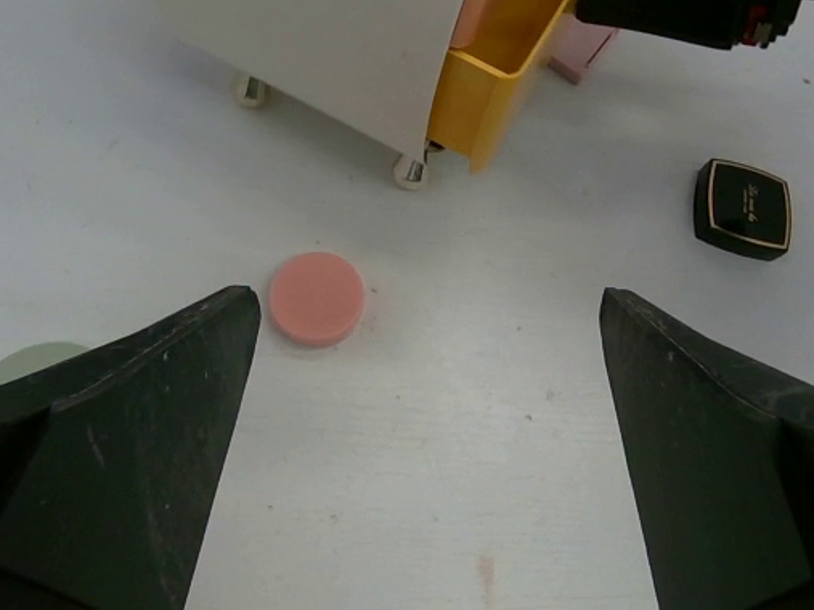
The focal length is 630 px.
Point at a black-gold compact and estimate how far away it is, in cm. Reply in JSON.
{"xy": [744, 209], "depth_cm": 45.0}
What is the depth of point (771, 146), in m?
0.51
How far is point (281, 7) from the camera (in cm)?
28.8
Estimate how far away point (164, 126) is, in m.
0.42
